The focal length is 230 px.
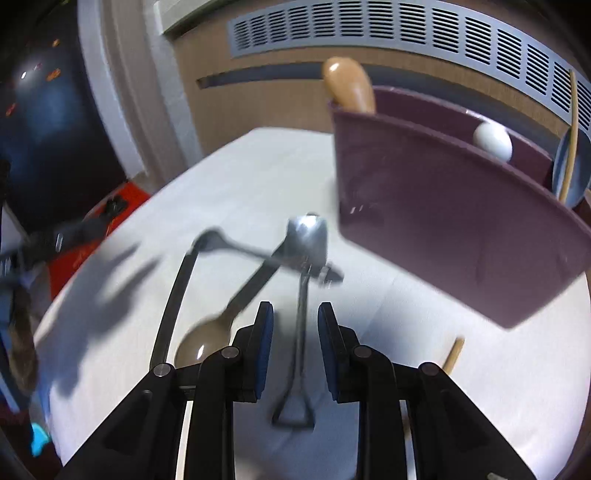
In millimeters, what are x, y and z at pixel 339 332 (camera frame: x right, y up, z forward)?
(19, -35, 91)

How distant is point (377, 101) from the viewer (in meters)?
0.139

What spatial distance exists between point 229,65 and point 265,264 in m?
0.384

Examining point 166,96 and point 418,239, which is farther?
point 166,96

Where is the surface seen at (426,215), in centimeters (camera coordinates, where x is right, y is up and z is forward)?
(7.3, 1.9, 10.9)

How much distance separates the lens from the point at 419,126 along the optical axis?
8.0cm

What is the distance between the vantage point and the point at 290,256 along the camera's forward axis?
172 mm

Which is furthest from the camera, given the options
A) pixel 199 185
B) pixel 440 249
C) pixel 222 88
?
pixel 222 88

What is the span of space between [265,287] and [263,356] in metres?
0.076

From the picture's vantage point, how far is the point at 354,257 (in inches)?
6.50

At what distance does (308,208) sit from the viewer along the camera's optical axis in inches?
8.07

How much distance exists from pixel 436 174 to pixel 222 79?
0.451 meters

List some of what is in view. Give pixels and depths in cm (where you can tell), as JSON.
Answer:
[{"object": "wooden spoon", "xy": [349, 89], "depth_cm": 11.2}, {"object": "maroon utensil holder", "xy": [458, 229], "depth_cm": 9.8}, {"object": "blue spoon", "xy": [580, 175]}, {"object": "loose wooden chopstick", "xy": [453, 356], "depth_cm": 10.5}, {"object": "white-tipped utensil", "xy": [493, 140]}]

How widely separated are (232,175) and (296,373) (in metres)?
0.230

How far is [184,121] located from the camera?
18.00 inches

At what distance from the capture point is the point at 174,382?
0.202 ft

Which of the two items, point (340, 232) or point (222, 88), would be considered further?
point (222, 88)

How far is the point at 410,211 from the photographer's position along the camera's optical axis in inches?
4.55
